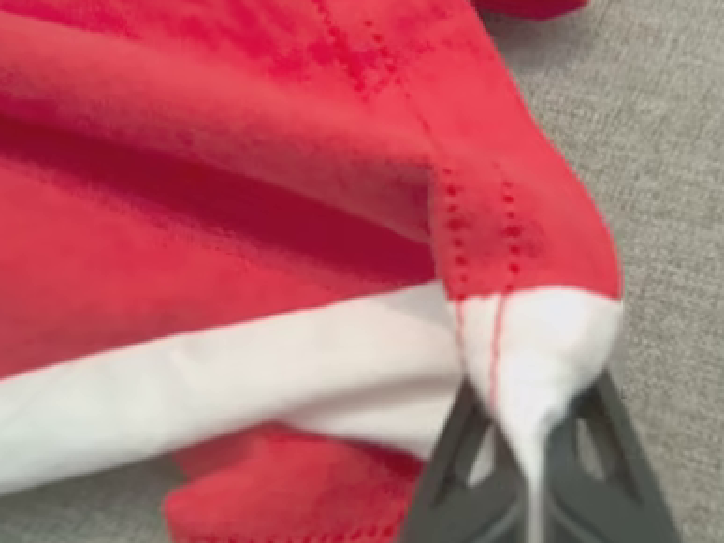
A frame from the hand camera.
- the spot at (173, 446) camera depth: 0.131 m
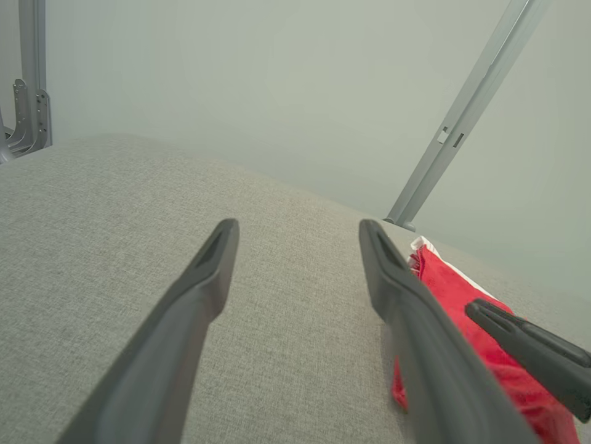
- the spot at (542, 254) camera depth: 0.789 m
